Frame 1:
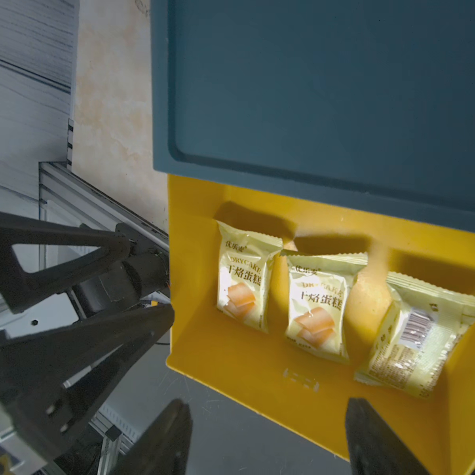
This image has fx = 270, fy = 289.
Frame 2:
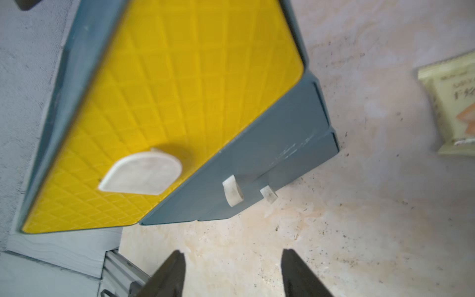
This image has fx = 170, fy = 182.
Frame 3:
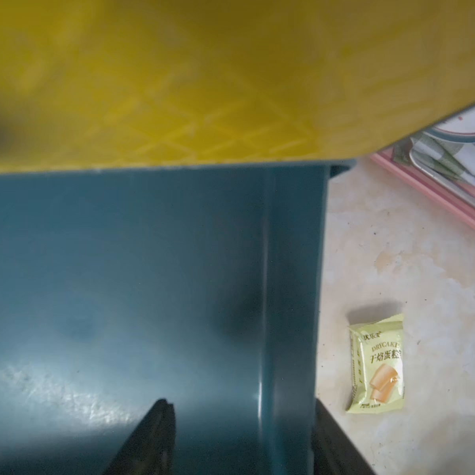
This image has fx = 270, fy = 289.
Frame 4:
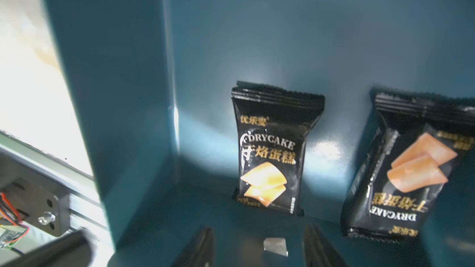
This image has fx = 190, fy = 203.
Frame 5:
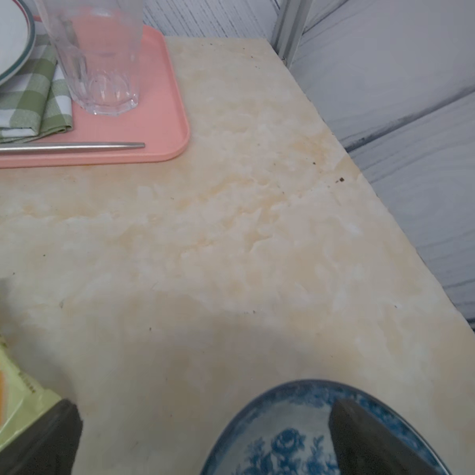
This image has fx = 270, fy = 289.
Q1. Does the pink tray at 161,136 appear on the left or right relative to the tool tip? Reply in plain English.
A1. Pretty sure it's left.

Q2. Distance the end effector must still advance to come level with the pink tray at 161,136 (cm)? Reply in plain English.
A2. 19.9 cm more.

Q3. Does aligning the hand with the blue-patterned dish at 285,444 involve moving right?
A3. Yes.

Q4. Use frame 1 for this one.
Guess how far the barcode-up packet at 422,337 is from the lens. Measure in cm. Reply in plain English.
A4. 16.2 cm or so.

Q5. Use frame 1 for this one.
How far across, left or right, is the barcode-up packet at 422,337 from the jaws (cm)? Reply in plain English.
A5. Roughly 8.7 cm to the right for the barcode-up packet at 422,337.

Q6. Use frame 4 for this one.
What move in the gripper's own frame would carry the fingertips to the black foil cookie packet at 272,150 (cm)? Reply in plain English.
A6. 0.2 cm to the right, 1.6 cm up and 3.6 cm forward, gripper frame.

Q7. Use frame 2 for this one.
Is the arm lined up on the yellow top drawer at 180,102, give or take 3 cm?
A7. No.

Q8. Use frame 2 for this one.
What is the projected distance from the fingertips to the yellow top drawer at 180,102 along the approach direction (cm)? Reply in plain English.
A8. Close to 0.7 cm.

